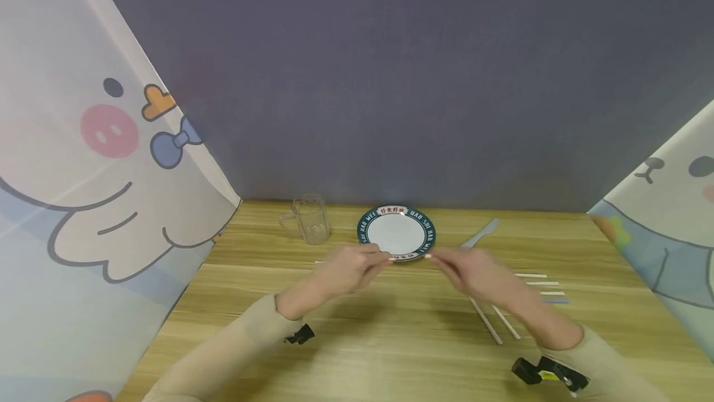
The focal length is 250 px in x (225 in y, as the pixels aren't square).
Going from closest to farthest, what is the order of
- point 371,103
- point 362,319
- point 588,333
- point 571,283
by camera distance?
point 588,333 → point 362,319 → point 571,283 → point 371,103

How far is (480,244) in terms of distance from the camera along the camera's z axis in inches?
24.60

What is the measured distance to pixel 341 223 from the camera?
69.4 centimetres

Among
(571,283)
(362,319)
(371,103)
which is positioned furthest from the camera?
(371,103)

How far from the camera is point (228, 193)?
69.3cm

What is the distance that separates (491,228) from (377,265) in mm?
415

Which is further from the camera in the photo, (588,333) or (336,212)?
(336,212)

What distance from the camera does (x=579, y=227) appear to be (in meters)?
0.66

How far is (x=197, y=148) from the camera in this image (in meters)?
0.57

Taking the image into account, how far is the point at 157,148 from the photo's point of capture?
1.526ft

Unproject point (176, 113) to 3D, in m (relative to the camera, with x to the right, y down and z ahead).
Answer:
(-0.370, -0.195, 0.510)

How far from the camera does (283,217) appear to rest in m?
0.58

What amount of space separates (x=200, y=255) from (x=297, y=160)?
367 millimetres

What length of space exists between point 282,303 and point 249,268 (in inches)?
10.34

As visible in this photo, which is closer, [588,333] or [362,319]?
[588,333]

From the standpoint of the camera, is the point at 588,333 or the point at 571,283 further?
the point at 571,283

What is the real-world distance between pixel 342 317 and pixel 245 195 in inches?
19.46

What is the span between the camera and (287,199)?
767 mm

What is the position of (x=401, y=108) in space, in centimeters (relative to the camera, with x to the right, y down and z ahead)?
(12.4, -30.0, 73.5)

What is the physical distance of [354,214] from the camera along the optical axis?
71.4cm

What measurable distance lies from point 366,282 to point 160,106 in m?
0.51

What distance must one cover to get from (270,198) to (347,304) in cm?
43.3

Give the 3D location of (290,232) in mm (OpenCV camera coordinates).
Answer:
(-166, 85, 609)
